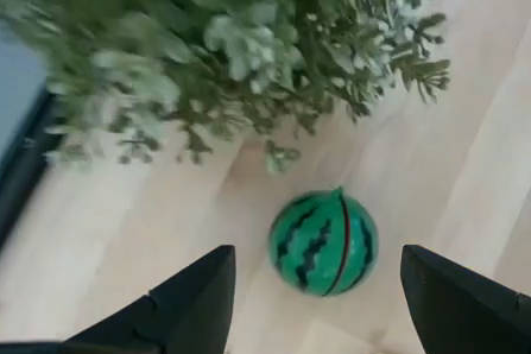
- the round green toy watermelon width: 2.3 inches
- the bushy potted plant-the round green toy watermelon closer to camera: the bushy potted plant
- 3D dist the bushy potted plant near (214, 57) to the round green toy watermelon near (322, 242): 4.5 inches
